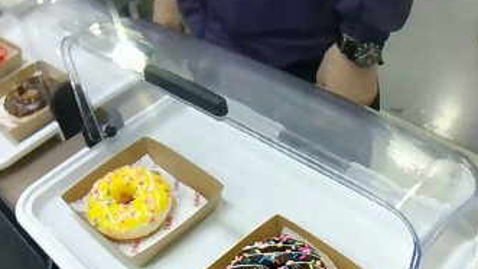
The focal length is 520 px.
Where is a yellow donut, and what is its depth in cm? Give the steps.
Location: (129, 201)
Endpoints: (87, 203), (171, 203)
Apparent size = 171 - 87 = 84 px
Real size ≈ 9.4 cm
Distance = focal length · real size / apparent size = 520 · 9.4 / 84 = 58.2 cm
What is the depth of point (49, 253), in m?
0.531
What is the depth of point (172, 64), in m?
0.437
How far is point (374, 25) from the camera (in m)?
0.644
